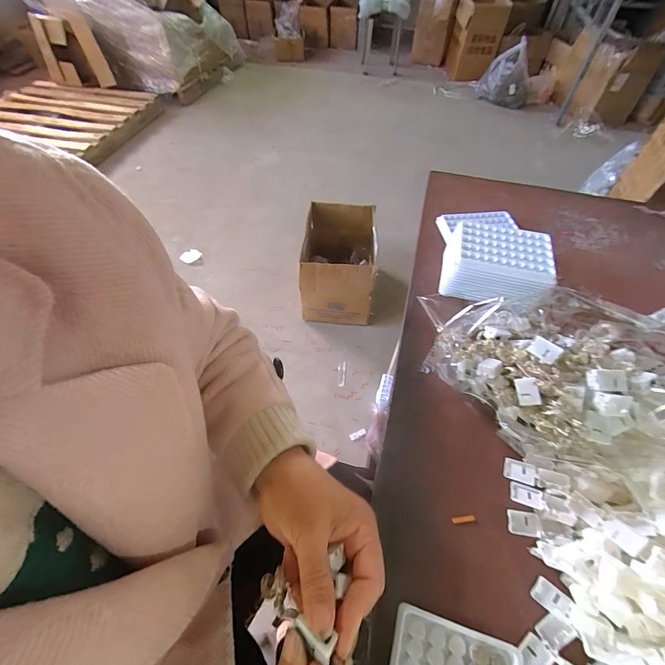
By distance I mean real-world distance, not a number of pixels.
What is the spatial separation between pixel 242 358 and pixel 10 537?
211 mm

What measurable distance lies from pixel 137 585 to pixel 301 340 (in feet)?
3.756

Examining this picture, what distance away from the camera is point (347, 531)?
0.781ft

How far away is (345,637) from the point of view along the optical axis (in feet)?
0.653

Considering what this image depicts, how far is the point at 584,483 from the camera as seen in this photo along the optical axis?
1.009ft

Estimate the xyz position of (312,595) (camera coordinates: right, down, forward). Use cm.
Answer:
(-1.3, 16.7, 20.6)

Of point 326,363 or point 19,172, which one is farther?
point 326,363

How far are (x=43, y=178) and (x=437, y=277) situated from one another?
0.453 m

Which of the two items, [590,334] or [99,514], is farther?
[590,334]

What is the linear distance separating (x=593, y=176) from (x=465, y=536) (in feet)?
6.674

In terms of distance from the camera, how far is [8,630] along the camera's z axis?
14.1cm

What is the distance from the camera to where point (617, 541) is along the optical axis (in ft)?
0.890

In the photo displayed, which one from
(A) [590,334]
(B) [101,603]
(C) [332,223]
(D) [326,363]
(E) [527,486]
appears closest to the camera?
(B) [101,603]

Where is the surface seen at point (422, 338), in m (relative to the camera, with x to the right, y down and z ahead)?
(0.123, 0.008, 0.443)

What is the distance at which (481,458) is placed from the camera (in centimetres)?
35.4

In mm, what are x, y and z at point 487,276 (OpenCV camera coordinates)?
(209, -76, 437)

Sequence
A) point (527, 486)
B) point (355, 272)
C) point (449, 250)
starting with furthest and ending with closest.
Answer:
point (355, 272)
point (449, 250)
point (527, 486)

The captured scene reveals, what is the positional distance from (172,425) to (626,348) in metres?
0.463

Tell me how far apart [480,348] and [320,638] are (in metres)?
0.315

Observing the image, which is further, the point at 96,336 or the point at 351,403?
the point at 351,403

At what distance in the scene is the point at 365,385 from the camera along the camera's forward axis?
1.190 metres

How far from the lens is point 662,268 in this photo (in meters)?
0.532

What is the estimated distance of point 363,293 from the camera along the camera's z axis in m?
1.183
